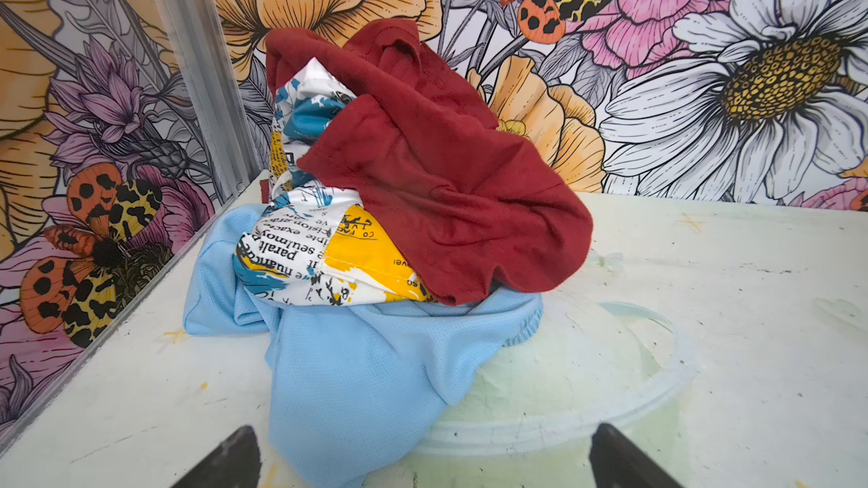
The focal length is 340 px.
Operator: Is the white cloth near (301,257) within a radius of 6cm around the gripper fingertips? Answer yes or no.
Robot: no
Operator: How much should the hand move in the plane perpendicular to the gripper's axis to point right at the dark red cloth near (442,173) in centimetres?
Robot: 1.2cm right, 3.4cm up
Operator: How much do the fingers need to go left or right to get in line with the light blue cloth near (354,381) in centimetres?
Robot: 3.9cm left
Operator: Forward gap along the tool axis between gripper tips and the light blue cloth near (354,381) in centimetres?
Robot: 7.5cm
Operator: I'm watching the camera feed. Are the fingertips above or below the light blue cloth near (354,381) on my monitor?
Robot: below
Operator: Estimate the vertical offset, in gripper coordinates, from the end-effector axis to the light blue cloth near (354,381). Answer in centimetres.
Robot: 5.3cm down
